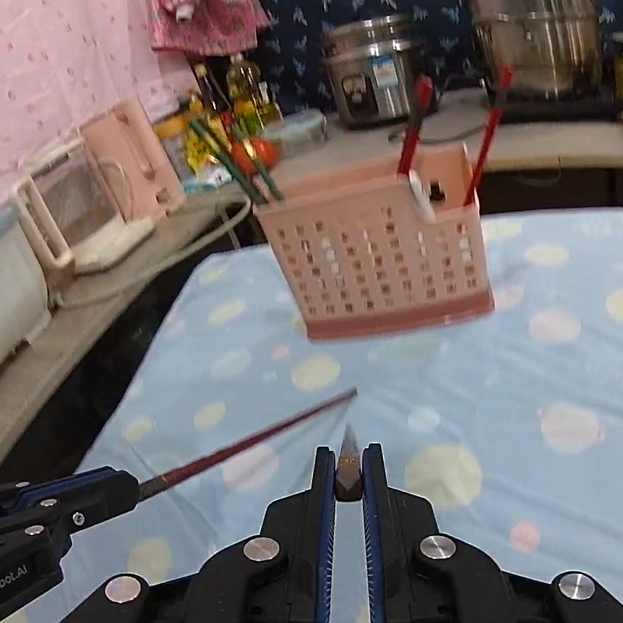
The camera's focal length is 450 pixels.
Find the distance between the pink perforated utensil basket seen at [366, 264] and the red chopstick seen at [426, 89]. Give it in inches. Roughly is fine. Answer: 6
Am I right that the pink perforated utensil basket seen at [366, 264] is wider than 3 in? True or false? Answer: True
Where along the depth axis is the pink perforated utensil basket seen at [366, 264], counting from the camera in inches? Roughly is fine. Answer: 15
